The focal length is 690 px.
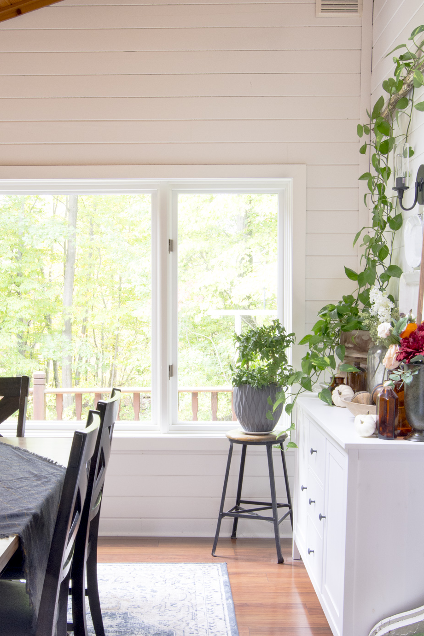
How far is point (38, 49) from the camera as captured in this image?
12.5ft

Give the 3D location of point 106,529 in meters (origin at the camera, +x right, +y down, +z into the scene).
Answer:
(-0.61, 1.21, 3.88)

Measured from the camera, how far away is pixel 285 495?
12.8 ft

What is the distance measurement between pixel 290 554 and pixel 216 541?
0.42 m

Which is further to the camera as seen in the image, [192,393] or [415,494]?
[192,393]

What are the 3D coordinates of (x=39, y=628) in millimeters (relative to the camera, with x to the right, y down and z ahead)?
(-453, 815, 1754)

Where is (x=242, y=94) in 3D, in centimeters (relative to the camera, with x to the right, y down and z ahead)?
(17, -122, 385)

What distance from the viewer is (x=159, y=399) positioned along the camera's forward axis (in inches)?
155

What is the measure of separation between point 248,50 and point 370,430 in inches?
92.3

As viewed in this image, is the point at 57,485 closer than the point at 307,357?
Yes

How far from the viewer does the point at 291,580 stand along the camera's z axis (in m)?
3.27

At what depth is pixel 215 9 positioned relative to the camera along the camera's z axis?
384cm

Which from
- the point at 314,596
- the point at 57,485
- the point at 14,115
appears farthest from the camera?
the point at 14,115

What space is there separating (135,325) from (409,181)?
5.49ft

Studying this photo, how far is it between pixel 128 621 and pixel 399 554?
1165 mm

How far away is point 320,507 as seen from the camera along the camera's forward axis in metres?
2.85

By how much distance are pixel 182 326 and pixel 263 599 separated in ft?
5.17

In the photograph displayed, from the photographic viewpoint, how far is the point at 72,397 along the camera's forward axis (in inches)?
158

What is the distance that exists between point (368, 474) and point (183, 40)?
262 centimetres

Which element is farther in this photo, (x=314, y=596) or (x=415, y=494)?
(x=314, y=596)

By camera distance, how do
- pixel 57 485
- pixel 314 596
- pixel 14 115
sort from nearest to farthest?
pixel 57 485, pixel 314 596, pixel 14 115

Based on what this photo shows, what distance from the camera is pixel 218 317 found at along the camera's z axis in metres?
3.97

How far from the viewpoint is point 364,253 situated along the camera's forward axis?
370 centimetres
